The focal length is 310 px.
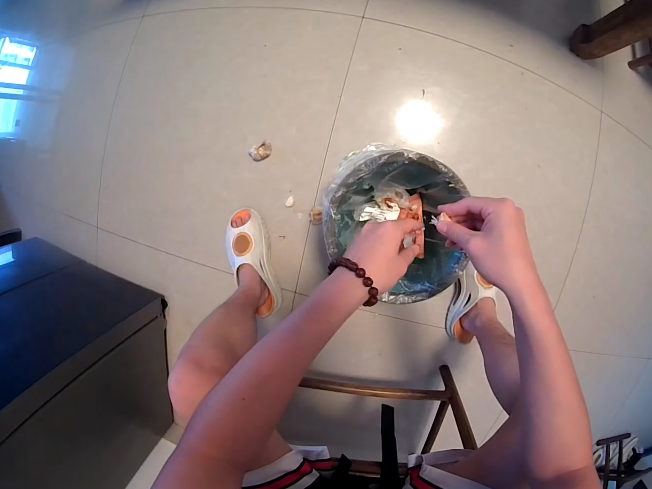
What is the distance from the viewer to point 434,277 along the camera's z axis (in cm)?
55.0

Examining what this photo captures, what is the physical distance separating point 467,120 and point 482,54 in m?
0.211

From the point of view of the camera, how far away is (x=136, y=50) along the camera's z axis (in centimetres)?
74.7

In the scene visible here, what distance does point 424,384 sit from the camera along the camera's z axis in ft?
2.866

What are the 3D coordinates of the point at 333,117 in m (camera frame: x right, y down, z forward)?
(0.018, -0.326, 0.745)

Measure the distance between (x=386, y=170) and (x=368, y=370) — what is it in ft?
2.042

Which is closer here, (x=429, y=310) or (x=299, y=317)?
(x=299, y=317)

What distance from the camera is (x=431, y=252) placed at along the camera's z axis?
63.6 centimetres

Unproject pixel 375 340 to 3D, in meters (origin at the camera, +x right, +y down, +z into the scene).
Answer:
(0.139, 0.274, 0.849)

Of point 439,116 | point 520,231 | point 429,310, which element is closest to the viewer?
point 520,231

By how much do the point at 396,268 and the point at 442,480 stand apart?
0.349 m

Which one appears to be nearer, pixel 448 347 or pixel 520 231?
pixel 520 231

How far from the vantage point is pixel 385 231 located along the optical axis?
0.353 metres

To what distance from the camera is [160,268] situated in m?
0.892

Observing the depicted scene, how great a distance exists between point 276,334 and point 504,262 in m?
0.239

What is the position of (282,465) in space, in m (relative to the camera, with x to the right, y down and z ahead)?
(-0.064, 0.302, 0.343)

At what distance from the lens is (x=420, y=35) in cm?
66.6

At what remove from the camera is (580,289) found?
27.68 inches

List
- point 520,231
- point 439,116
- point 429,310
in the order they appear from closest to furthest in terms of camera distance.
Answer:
point 520,231
point 439,116
point 429,310

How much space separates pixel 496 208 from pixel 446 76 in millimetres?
589

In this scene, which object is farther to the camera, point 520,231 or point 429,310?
point 429,310

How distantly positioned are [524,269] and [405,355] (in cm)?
66.7

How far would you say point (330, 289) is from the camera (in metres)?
0.316
